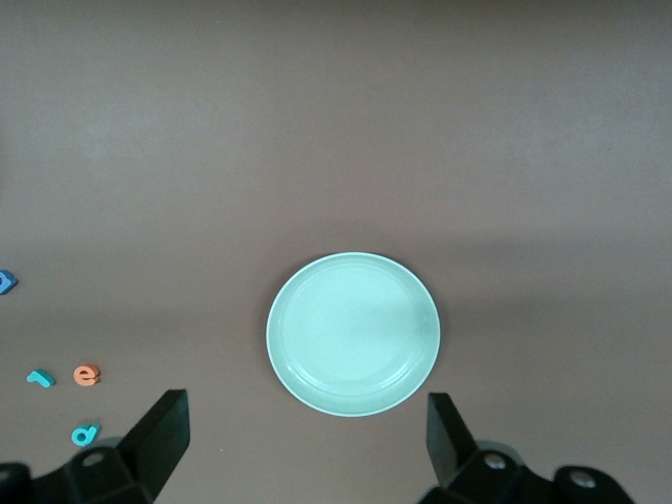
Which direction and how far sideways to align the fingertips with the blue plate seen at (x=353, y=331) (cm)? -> right: 3.1 cm
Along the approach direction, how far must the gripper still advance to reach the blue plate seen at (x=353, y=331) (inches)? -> 12.3 in
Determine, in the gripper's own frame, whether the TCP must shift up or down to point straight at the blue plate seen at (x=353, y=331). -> down
